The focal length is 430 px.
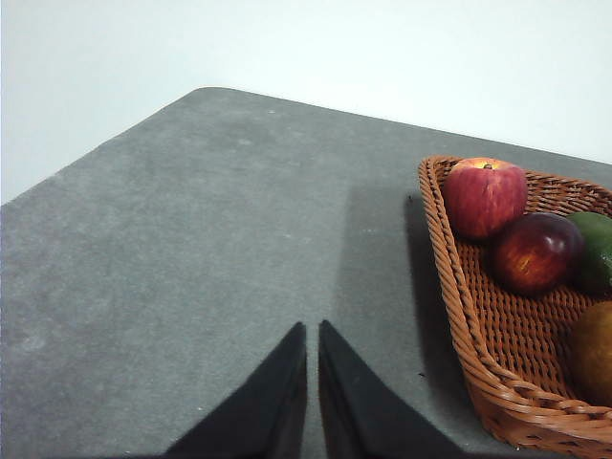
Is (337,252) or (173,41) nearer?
(337,252)

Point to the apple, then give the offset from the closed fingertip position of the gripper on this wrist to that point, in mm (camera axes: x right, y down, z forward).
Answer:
[483, 196], offset (139, -57, 236)

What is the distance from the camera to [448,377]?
0.273 meters

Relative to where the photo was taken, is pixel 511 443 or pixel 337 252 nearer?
pixel 511 443

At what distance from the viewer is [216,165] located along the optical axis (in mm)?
474

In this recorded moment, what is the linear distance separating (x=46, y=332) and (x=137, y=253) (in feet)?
0.286

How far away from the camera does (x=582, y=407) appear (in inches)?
7.52

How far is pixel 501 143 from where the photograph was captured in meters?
0.704

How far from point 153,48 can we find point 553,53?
0.605 m

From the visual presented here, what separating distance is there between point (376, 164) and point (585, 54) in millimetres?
369

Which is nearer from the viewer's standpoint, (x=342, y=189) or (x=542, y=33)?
(x=342, y=189)

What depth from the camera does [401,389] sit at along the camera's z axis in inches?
10.18

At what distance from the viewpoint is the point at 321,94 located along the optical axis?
70.4 centimetres

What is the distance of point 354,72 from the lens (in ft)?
2.237

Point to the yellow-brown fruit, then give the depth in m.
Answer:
(595,349), 0.255 m

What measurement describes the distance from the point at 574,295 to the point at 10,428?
38.5 cm

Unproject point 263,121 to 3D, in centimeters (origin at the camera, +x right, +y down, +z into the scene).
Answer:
(-7.2, -15.5, 62.2)

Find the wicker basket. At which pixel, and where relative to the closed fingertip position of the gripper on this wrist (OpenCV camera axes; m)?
[449,288], offset (0.079, 0.004, 0.131)

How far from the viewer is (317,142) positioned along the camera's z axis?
58.6 centimetres

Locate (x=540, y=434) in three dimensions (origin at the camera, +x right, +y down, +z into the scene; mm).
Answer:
(113, 101, 216)
